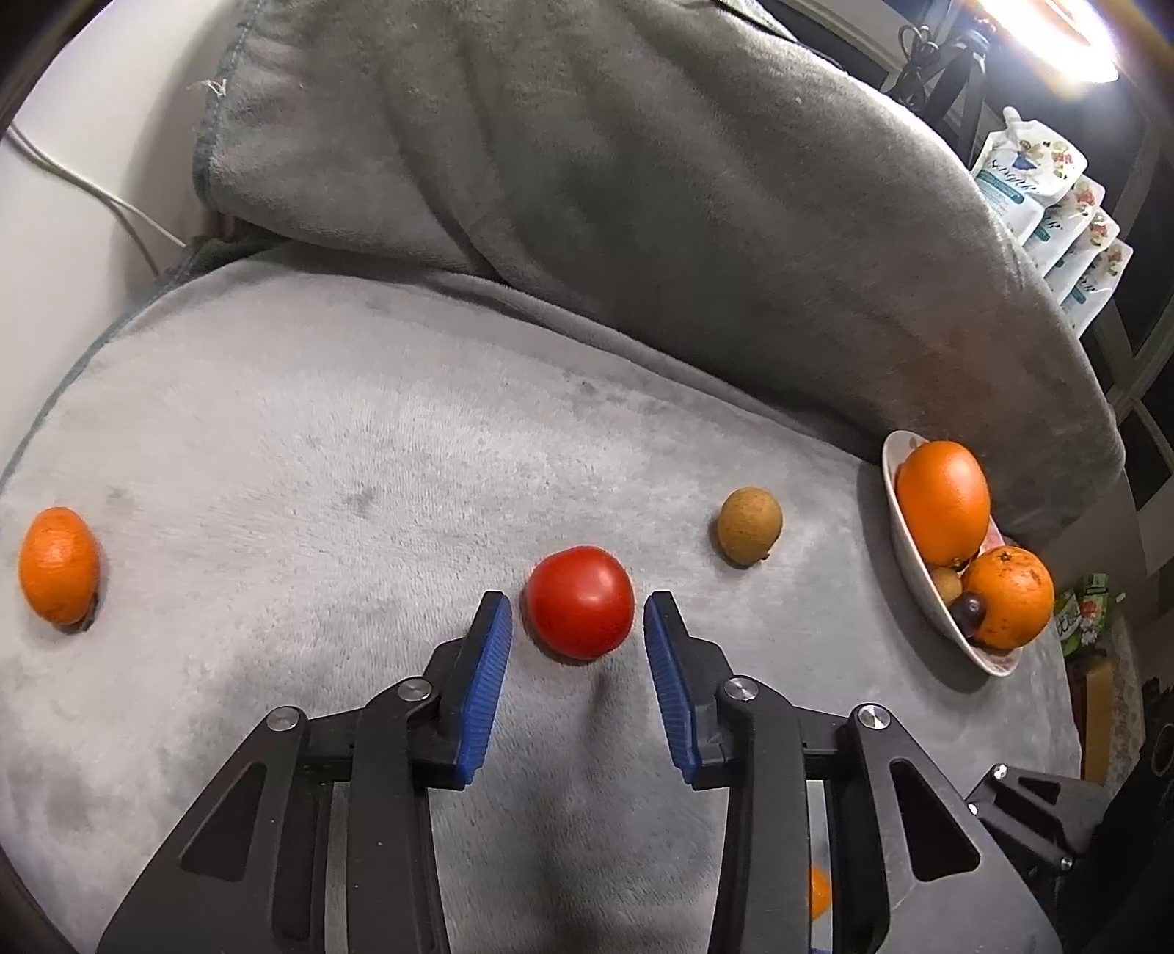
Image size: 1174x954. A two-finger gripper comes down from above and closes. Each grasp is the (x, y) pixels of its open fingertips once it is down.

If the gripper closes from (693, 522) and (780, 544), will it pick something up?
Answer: Yes

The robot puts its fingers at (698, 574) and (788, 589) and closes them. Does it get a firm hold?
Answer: No

